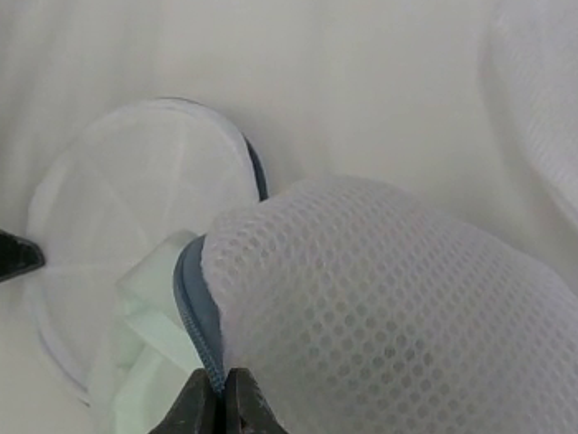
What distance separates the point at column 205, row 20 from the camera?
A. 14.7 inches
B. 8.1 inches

A

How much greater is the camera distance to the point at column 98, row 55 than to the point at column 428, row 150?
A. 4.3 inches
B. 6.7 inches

A

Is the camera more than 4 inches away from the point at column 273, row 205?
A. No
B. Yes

B

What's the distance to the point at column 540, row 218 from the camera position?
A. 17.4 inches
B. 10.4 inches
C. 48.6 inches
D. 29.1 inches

B

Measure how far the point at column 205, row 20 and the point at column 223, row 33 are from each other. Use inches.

0.7 inches

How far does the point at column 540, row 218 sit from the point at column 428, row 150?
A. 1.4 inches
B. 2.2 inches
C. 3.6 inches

B

